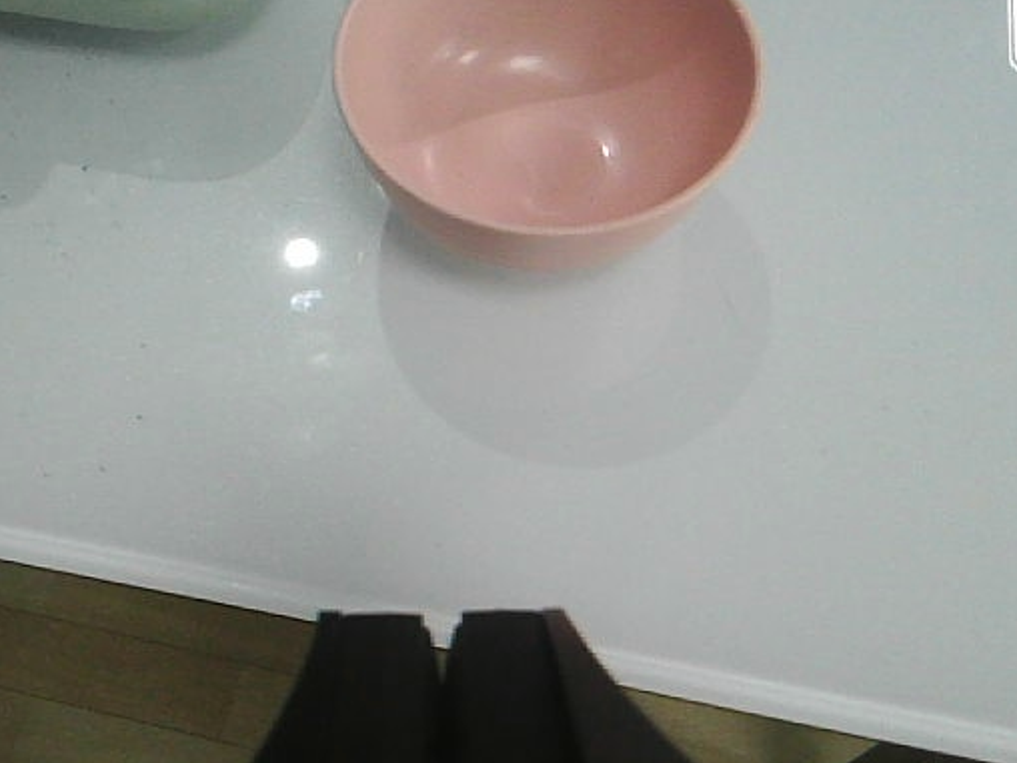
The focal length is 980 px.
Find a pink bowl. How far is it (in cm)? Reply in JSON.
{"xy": [539, 113], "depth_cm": 36.9}
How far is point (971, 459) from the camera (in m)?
0.321
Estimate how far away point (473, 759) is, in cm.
8.7
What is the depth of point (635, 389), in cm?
33.3
